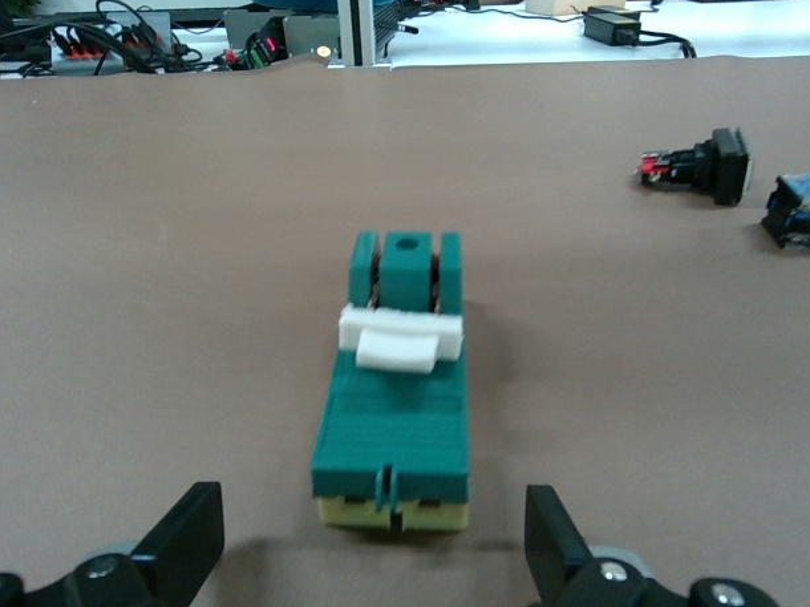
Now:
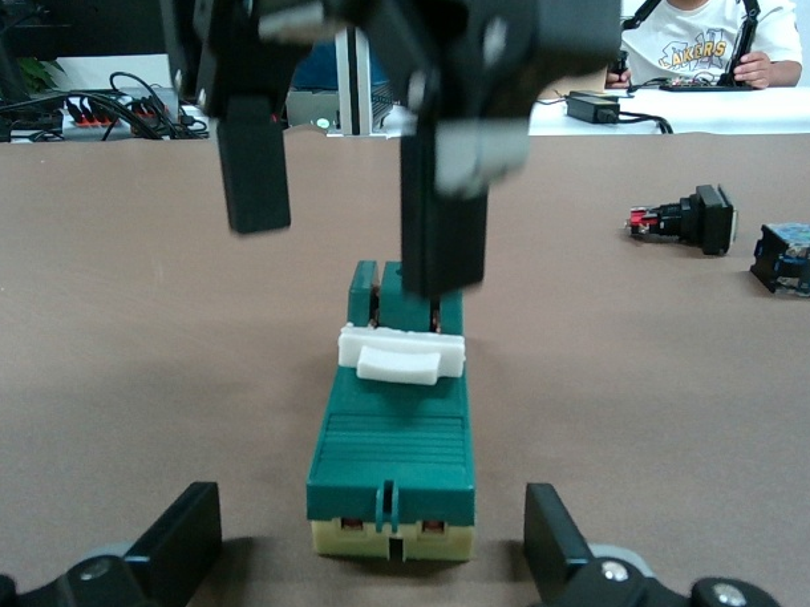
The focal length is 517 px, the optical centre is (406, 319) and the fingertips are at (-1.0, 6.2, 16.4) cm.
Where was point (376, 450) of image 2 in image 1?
[376, 433]
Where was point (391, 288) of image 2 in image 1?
[391, 263]
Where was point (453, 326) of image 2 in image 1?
[452, 302]
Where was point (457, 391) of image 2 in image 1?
[454, 370]
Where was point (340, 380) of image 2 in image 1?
[341, 362]
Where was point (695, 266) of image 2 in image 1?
[704, 218]
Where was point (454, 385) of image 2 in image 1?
[452, 365]
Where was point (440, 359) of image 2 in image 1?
[437, 344]
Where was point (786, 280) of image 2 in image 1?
[796, 236]
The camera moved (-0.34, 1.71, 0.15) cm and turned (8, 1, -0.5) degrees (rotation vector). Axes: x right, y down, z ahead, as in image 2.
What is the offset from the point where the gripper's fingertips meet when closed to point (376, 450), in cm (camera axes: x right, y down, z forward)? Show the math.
In image 1: (376, 433)
Lens distortion: small
Without the rotation = (376, 433) rotated by (-8, -1, 0.5) degrees = (364, 511)
Shift in y = 511 - 450 = 61 px
Pixels from centre = 511 - 319 = 192 px
Depth = (focal length * move down - pixels from centre * move ahead) / shift = (517 * 1.71 - 192 * 0.15) / 61 = (884.07 - 28.8) / 61 = 855.27 / 61 = 14.0 cm
Right of the camera = (x - centre x) * depth / focal length = (376 - 406) * 14.0 / 517 = -0.8 cm
Down from the camera = (y - centre y) * depth / focal length = (450 - 319) * 14.0 / 517 = 3.5 cm
Offset = (right, down, depth) - fingertips = (-0.8, 3.5, 14.0) - (-1.0, 6.2, 16.4) = (0.2, -2.7, -2.4) cm
Between the fingers? no
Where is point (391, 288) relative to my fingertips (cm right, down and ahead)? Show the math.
In image 1: (391, 263)
Lens distortion: small
Without the rotation = (391, 263) rotated by (-8, -1, 0.5) degrees = (382, 335)
Shift in y = 335 - 288 = 47 px
Pixels from centre = 335 - 319 = 16 px
Depth = (focal length * move down - pixels from centre * move ahead) / shift = (517 * 1.71 - 16 * 0.15) / 47 = (884.07 - 2.4) / 47 = 881.67 / 47 = 18.8 cm
Right of the camera = (x - centre x) * depth / focal length = (391 - 406) * 18.8 / 517 = -0.5 cm
Down from the camera = (y - centre y) * depth / focal length = (288 - 319) * 18.8 / 517 = -1.1 cm
Offset = (right, down, depth) - fingertips = (-0.5, -1.1, 18.8) - (-1.0, 6.2, 16.4) = (0.5, -7.3, 2.4) cm
Between the fingers? no
